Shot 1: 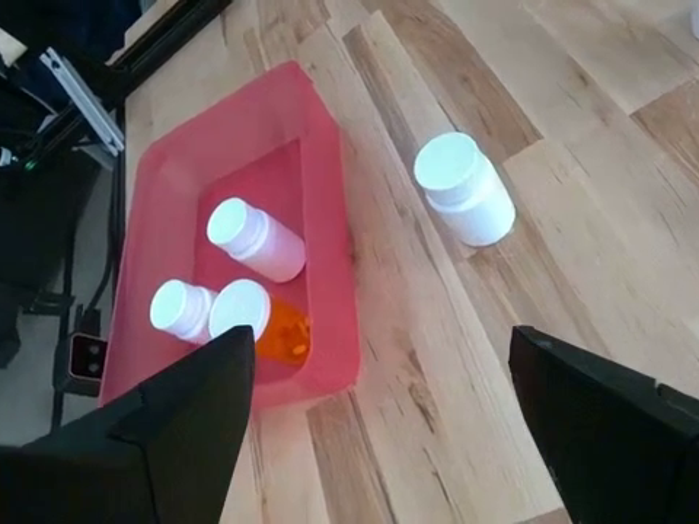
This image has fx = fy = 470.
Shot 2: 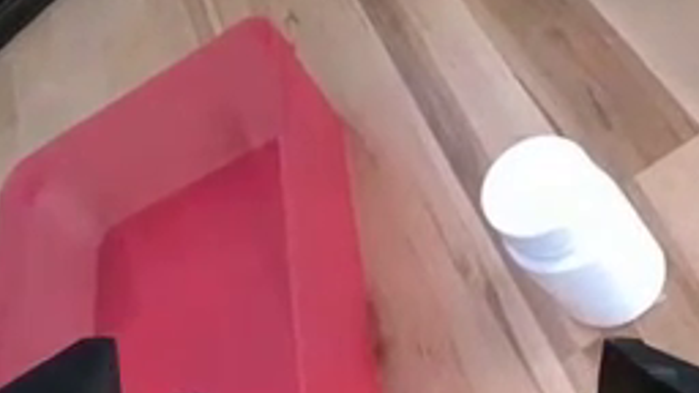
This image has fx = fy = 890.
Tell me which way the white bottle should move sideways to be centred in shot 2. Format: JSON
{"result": "left"}
